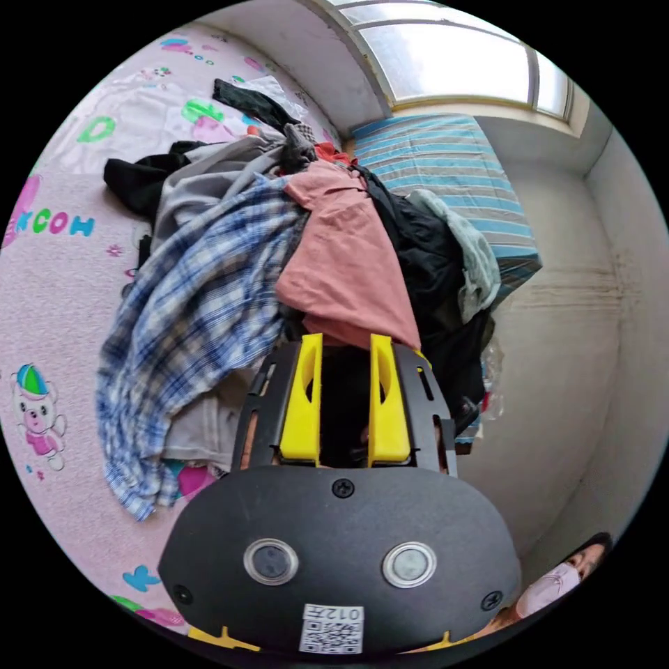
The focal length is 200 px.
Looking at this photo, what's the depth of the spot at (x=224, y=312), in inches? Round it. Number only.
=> 9
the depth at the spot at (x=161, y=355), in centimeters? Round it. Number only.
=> 20
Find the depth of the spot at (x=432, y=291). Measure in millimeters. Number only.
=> 352
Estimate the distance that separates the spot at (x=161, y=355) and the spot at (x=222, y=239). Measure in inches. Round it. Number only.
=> 7
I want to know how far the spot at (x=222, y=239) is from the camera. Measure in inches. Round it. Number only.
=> 8
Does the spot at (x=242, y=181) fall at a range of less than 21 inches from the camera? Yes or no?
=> yes
